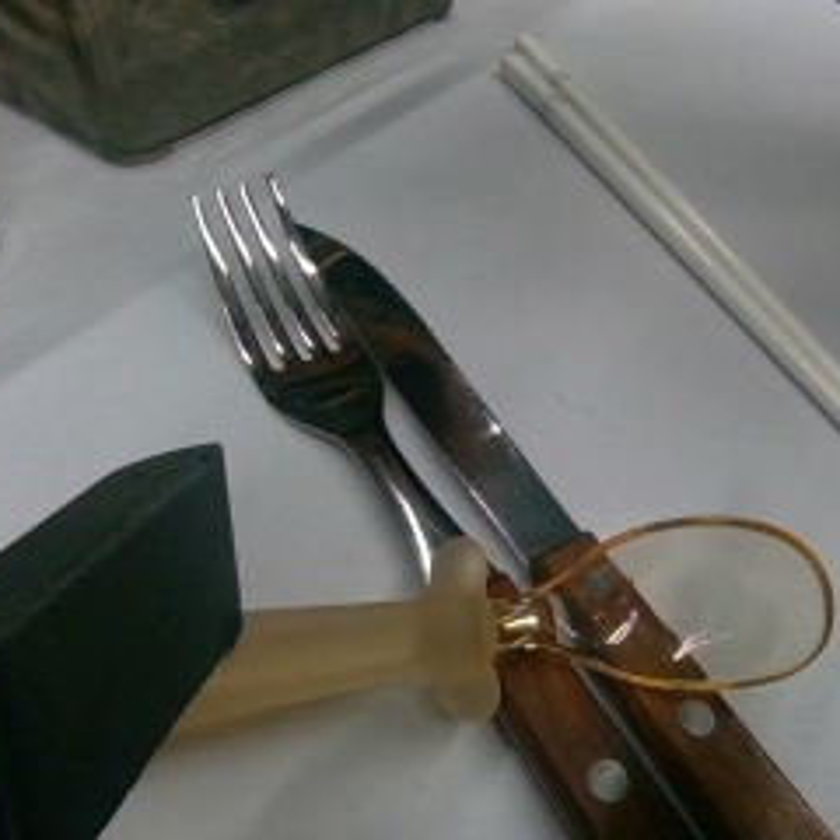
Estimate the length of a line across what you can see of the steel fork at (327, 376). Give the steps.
Real size ≈ 2.1 cm
Opposite edges: (275, 405), (365, 357)
Size in pixels = √((365 - 275)² + (405 - 357)²) = 102 px
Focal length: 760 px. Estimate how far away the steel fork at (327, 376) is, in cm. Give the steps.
Depth = focal length × real size / size in pixels = 760 × 2.1 / 102 = 15.6 cm
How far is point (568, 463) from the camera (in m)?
0.16
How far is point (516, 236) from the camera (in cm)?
20.4
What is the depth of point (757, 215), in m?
0.23
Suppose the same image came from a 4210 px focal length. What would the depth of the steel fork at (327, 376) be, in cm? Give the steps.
Depth = focal length × real size / size in pixels = 4210 × 2.1 / 102 = 86.7 cm
